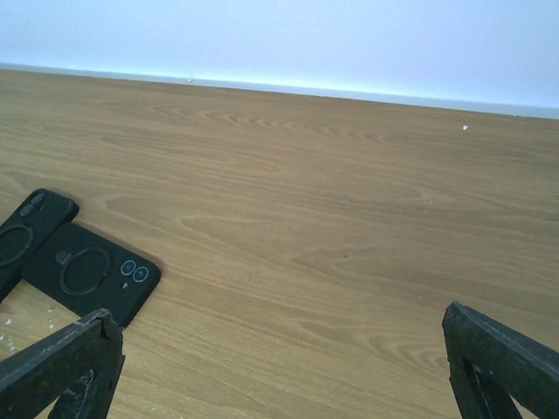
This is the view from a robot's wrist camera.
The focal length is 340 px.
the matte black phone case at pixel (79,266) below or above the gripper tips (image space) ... above
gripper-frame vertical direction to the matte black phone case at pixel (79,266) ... down
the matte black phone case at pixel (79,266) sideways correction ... left: 0.210 meters
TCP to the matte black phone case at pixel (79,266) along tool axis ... 0.219 meters
